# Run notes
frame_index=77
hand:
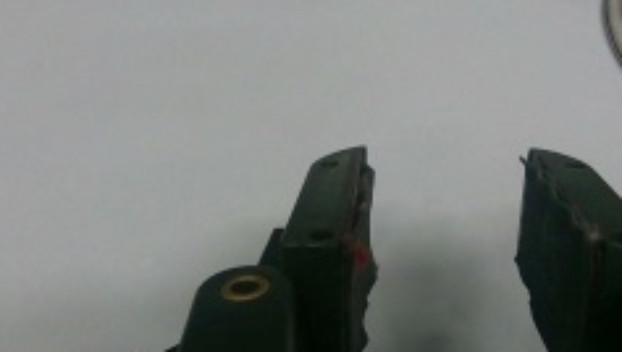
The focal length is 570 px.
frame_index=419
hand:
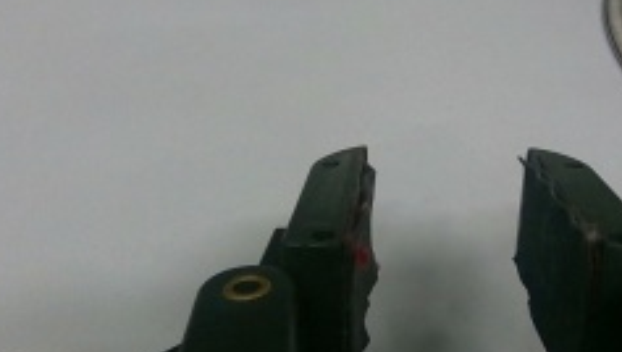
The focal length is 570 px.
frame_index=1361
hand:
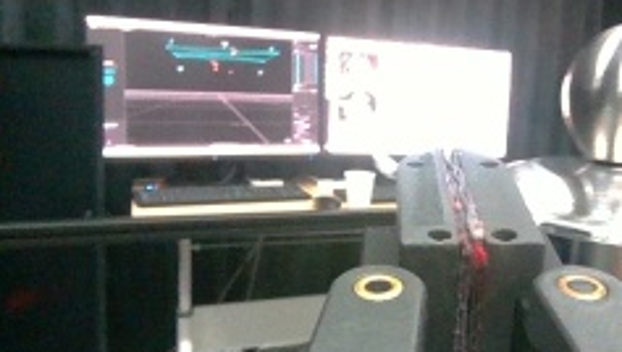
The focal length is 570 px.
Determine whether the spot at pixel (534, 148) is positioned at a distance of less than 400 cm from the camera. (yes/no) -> Yes.
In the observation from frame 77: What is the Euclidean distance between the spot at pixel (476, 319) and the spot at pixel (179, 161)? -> 8.6 cm.
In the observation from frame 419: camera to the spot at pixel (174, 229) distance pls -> 14.2 cm.
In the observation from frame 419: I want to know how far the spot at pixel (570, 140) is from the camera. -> 14.7 cm.
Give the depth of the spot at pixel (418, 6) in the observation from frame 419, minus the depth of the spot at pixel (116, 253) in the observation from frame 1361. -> -180.6 cm.
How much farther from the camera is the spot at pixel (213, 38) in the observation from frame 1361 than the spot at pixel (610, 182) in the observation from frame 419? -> 142.1 cm.
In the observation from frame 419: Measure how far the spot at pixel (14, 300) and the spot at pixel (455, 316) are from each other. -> 9.6 cm.
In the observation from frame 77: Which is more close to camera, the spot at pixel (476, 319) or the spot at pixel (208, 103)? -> The spot at pixel (476, 319).
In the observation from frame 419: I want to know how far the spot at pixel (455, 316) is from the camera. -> 12.0 cm.
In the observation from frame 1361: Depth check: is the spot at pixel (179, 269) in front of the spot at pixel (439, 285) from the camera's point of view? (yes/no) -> No.
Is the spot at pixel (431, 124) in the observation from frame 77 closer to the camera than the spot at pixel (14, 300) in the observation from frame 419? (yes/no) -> No.
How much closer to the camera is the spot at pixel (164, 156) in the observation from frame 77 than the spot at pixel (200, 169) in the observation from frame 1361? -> 153.6 cm.
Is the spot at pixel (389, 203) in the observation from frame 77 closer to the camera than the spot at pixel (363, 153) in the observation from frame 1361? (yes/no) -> Yes.
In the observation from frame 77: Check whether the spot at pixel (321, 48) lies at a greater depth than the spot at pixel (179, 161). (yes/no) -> Yes.
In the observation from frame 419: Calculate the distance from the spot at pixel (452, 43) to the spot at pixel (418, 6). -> 2.2 cm.
